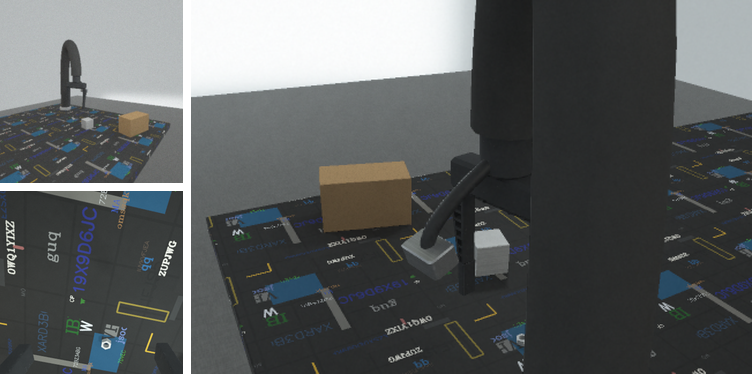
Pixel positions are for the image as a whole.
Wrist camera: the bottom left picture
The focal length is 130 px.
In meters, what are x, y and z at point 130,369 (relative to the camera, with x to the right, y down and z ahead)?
(0.062, 0.138, 0.187)

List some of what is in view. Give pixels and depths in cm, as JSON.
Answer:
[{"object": "nut", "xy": [106, 345], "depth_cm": 18.0}]

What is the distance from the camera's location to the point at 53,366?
0.207 m

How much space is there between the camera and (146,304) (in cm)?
15.8

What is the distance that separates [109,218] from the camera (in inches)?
5.61

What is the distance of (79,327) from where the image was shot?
18.2 cm

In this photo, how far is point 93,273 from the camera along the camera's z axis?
0.525ft

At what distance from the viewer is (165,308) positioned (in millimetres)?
155

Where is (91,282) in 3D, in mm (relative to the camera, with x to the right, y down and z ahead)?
(2, 1, 163)

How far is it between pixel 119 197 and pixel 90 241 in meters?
0.053

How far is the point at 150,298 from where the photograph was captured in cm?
15.6

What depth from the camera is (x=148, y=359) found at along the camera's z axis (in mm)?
178
